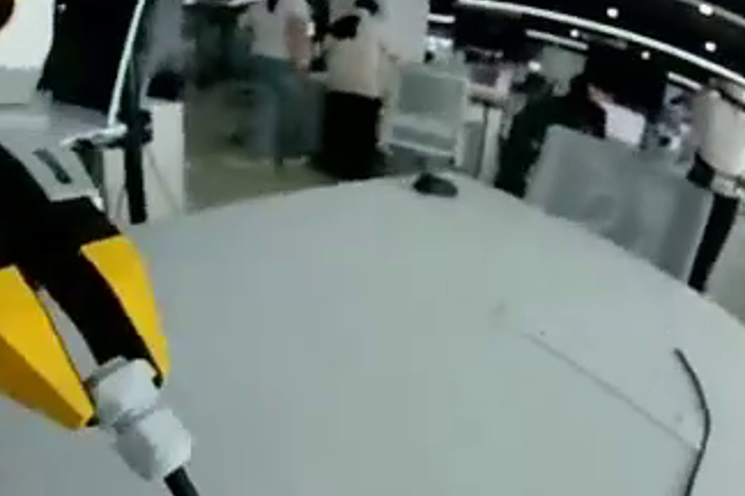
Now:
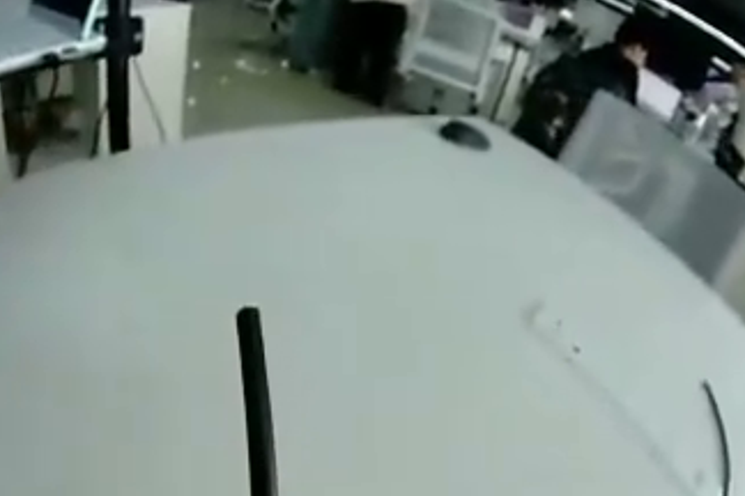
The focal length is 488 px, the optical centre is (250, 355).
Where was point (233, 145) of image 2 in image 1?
[236, 212]
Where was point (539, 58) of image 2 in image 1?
[511, 114]
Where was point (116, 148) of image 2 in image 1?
[135, 220]
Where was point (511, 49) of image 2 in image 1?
[482, 109]
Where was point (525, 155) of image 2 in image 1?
[489, 194]
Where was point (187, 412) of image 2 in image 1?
[219, 385]
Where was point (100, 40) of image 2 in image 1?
[121, 127]
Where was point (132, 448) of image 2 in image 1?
[178, 411]
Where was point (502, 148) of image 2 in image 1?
[468, 191]
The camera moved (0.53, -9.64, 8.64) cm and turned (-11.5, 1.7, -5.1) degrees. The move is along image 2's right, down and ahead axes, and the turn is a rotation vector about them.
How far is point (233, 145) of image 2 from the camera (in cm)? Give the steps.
In image 1: (236, 212)
Lens distortion: too large to triangulate
Depth by eye ≈ 59.9 cm
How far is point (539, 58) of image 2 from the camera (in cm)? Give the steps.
In image 1: (511, 114)
Lens distortion: too large to triangulate
Depth by eye ≈ 279.2 cm
